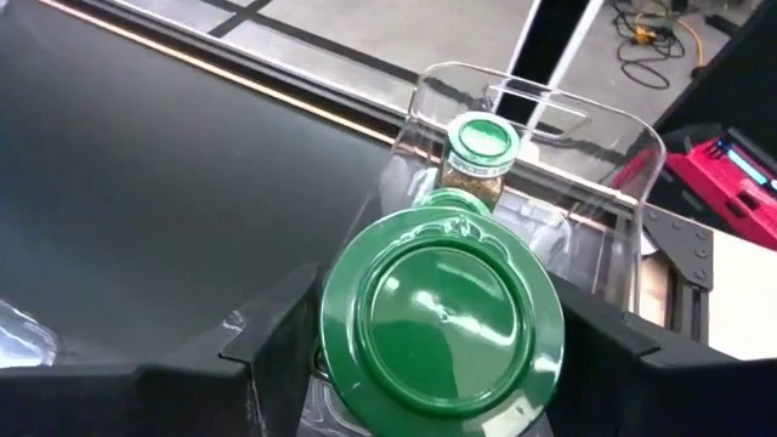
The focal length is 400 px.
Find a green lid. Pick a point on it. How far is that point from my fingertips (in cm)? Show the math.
Where the fingertips would meet: pixel (426, 283), depth ≈ 10.9 cm
Green lid: pixel (443, 308), depth ≈ 7.4 cm
Forward = object depth - fingertip depth = 7.4 - 10.9 = -3.5 cm
Right of the fingertips ≈ 0.0 cm
Down from the fingertips ≈ -0.1 cm
Total distance = sqrt(forward^2 + right^2 + down^2) = sqrt((-3.5)^2 + 0.0^2 + (-0.1)^2) = 3.5 cm
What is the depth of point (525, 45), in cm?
114.2
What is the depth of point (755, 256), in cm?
33.9
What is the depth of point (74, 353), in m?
0.261
